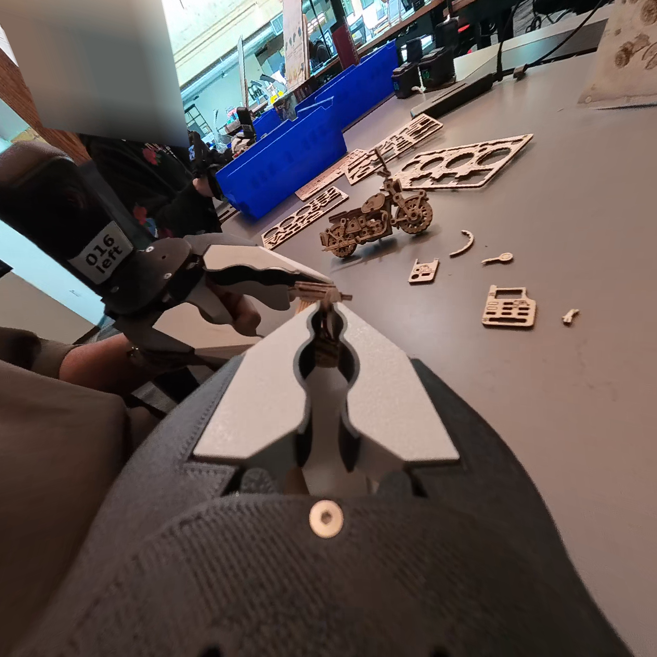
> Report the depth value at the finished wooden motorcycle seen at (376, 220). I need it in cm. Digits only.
31.0
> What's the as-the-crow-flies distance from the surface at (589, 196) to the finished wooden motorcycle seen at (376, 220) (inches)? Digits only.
7.0
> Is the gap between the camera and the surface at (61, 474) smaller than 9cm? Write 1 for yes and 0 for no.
0
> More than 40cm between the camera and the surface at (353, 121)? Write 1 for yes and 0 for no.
1
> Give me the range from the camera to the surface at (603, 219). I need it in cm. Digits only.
19.8
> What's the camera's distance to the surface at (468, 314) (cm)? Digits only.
20.1
